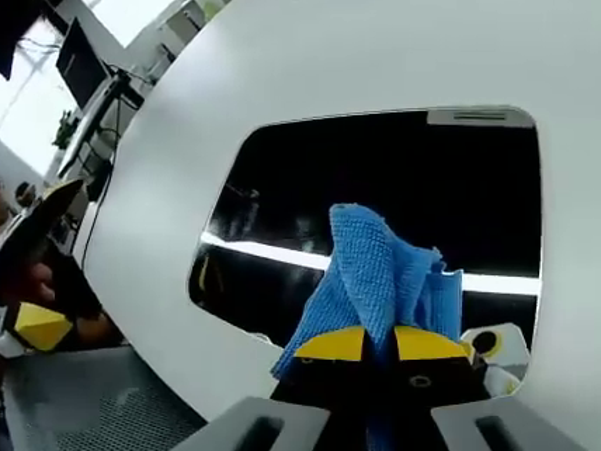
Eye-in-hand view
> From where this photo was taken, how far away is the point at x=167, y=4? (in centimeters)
The point at x=167, y=4 sits about 368.5 centimeters away.
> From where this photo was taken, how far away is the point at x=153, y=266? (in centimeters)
The point at x=153, y=266 sits about 27.4 centimeters away.
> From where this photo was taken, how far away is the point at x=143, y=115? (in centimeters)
The point at x=143, y=115 sits about 57.4 centimeters away.
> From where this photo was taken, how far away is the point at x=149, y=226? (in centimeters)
The point at x=149, y=226 sits about 31.1 centimeters away.
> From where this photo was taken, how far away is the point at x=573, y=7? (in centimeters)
The point at x=573, y=7 sits about 12.4 centimeters away.
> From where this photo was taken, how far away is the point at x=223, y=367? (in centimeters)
The point at x=223, y=367 sits about 18.0 centimeters away.
